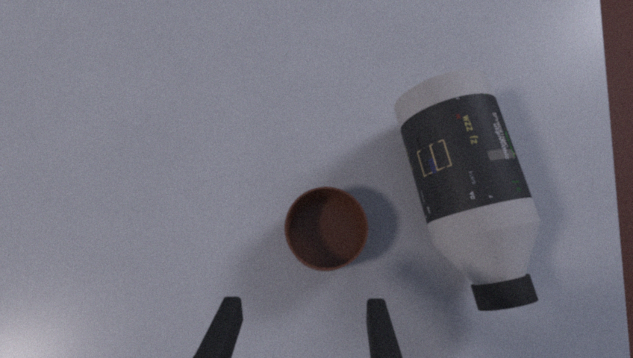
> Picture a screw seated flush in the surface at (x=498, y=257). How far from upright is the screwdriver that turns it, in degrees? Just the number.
36
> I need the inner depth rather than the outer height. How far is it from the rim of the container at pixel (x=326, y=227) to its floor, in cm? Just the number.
2.2
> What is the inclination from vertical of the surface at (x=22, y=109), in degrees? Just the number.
90
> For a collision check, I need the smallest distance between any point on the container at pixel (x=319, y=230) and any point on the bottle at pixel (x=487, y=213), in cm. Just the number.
3.3
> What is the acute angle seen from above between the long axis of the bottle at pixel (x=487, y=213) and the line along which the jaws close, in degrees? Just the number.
77
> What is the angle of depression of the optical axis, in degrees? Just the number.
75
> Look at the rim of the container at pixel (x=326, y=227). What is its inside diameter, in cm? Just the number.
4.4
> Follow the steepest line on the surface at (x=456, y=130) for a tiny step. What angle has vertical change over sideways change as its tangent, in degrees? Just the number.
21
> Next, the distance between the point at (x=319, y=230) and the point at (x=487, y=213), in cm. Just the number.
9.6
